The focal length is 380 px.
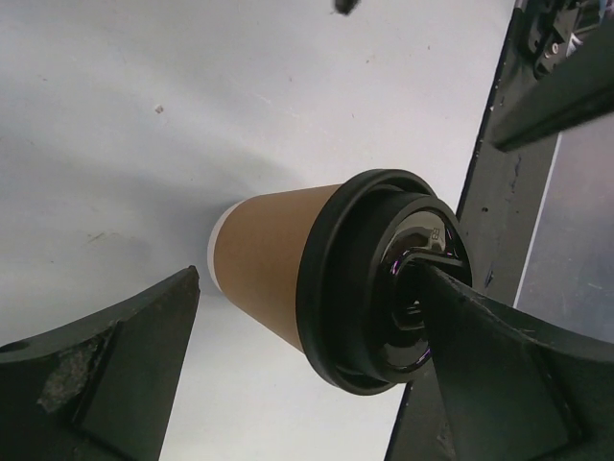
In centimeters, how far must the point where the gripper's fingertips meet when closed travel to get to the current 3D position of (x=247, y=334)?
9.6

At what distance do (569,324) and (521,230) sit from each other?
18.7cm

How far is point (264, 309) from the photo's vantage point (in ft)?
0.504

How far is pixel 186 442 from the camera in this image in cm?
21.3

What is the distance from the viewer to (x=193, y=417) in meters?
0.214

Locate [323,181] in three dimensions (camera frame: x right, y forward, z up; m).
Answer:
(0.009, 0.246, 0.034)

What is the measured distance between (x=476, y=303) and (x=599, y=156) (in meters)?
0.483

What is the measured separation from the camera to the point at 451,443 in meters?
0.351

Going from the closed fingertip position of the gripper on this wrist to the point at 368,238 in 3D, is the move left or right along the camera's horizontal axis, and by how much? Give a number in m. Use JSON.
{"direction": "right", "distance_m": 0.021}

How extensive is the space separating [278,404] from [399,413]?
0.123m

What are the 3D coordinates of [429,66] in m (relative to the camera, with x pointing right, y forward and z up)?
(0.092, 0.288, 0.129)

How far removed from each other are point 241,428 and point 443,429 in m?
0.208

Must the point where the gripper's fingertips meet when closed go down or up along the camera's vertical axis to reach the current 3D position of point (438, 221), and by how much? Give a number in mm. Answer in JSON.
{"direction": "up", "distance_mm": 22}

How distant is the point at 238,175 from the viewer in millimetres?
214

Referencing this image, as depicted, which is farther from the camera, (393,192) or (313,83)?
(313,83)

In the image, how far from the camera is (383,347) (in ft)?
0.425

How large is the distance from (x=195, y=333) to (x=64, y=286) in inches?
2.72

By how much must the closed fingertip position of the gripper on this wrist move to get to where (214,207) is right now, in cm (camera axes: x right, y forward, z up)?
(-5.1, 5.9, 3.2)

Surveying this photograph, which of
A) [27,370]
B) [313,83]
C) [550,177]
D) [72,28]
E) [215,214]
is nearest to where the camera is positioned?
[27,370]

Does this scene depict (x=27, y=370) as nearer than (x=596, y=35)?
Yes

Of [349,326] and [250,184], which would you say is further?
[250,184]

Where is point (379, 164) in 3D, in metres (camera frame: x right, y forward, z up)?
(0.050, 0.270, 0.050)

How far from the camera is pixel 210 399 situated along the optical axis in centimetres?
21.9

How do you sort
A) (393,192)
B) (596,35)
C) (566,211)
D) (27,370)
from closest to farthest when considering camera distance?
(27,370) → (596,35) → (393,192) → (566,211)

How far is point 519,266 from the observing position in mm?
380

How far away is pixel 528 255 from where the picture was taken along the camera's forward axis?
1.272ft

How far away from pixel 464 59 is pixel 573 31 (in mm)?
160
